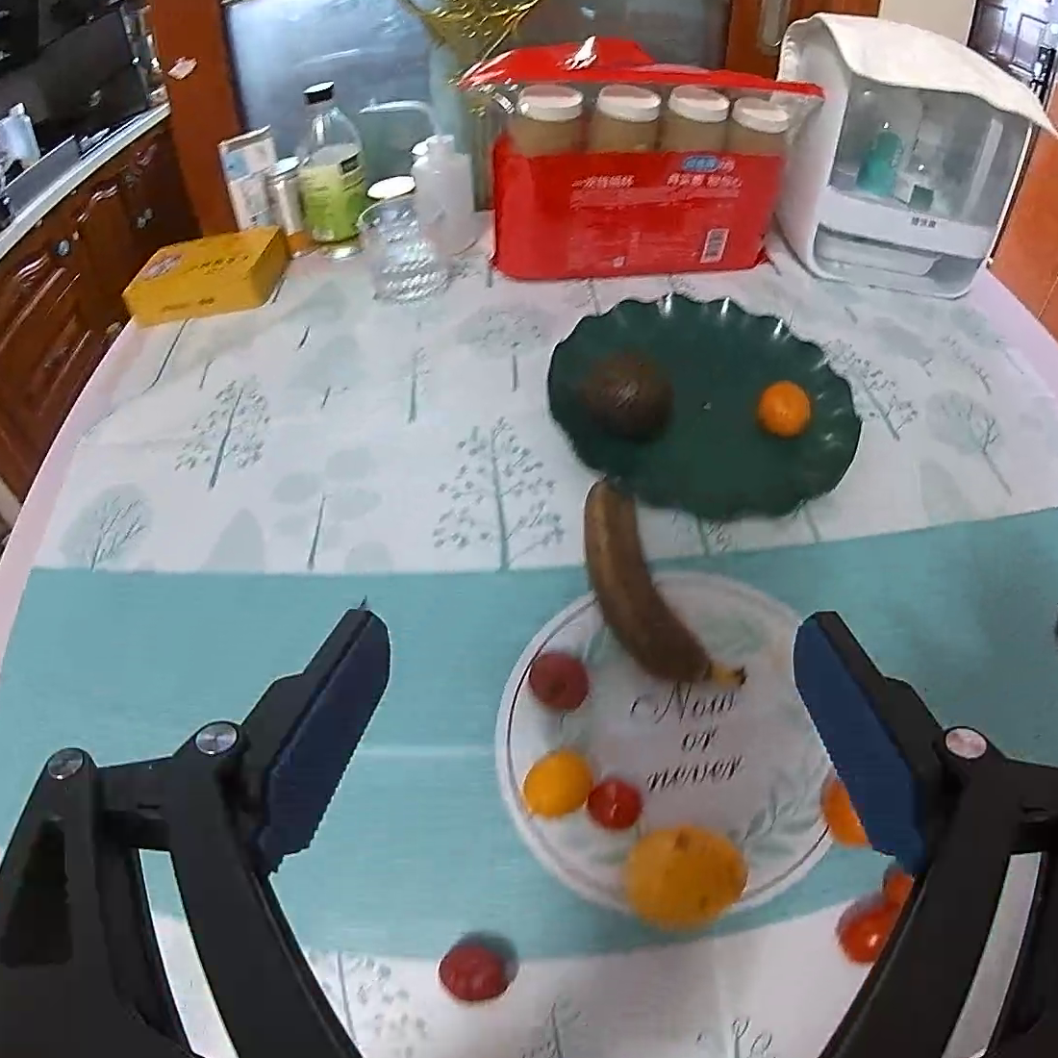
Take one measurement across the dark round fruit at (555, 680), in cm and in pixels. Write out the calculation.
Real span ≈ 3.3 cm
Opposite edges: (527, 673), (589, 689)
Span in the image = √((589 - 527)² + (689 - 673)²) = 64 px
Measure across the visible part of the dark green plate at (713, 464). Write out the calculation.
Real span ≈ 23.9 cm
Opposite edges: (550, 367), (857, 445)
Span in the image = √((857 - 550)² + (445 - 367)²) = 317 px
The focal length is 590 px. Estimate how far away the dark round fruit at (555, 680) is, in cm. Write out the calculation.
Depth = focal length · real span / span in the image = 590 · 3.3 / 64 = 30.4 cm
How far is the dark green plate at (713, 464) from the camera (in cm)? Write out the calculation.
Depth = focal length · real span / span in the image = 590 · 23.9 / 317 = 44.5 cm
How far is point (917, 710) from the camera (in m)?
0.08
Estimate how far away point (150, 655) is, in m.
0.29
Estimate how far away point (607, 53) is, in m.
0.42
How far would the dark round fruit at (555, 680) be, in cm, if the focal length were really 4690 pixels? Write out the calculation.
Depth = focal length · real span / span in the image = 4690 · 3.3 / 64 = 241.8 cm
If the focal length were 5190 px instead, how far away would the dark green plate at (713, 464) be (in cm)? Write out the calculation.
Depth = focal length · real span / span in the image = 5190 · 23.9 / 317 = 391.3 cm
